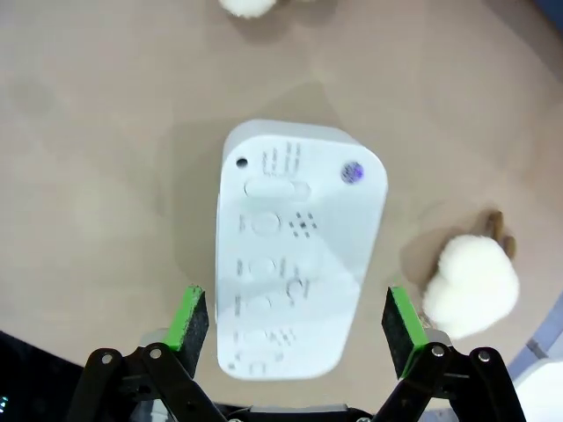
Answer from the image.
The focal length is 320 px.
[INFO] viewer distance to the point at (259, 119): 15.8 centimeters
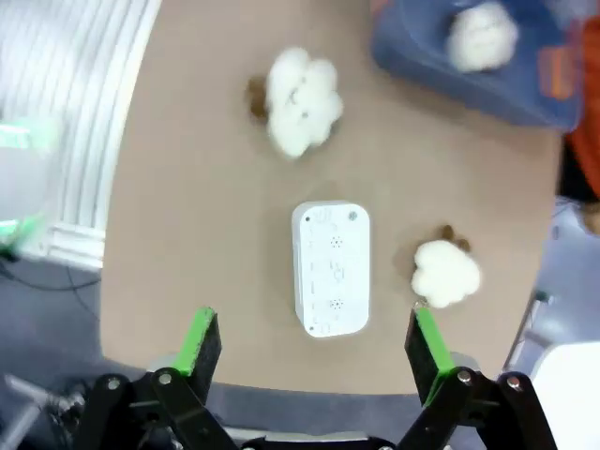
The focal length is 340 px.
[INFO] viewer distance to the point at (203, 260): 34.7 centimeters
